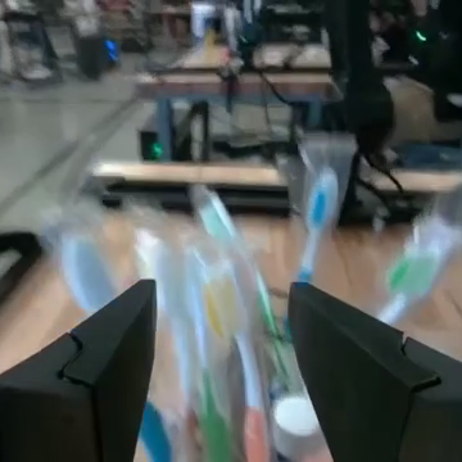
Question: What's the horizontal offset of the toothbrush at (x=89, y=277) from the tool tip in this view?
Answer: Left by 1.8 inches.

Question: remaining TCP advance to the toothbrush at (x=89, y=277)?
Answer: 1.7 inches.

